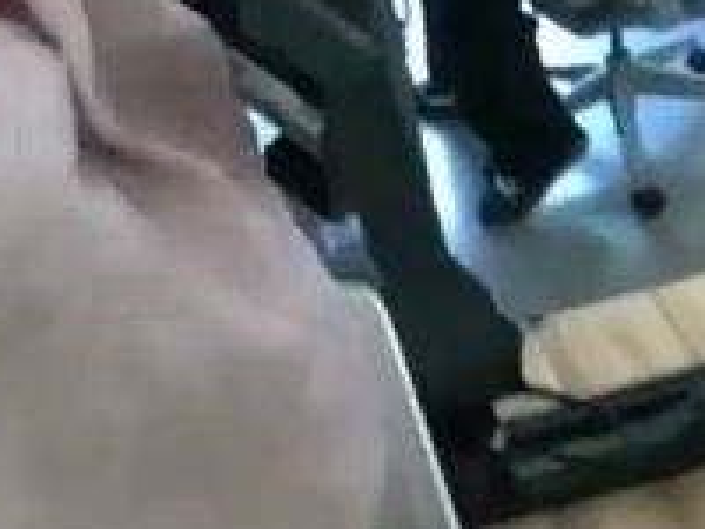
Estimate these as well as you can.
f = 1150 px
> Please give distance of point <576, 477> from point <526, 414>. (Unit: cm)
6.1cm
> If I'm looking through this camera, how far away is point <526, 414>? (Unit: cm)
74.5cm
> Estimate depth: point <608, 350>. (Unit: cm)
79.4cm
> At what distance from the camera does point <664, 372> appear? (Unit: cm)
75.9cm
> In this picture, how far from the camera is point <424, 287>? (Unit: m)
0.630m
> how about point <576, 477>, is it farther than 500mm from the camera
yes
